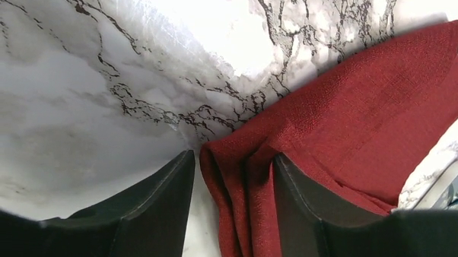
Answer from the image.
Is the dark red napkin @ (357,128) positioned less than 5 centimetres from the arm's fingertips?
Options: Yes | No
No

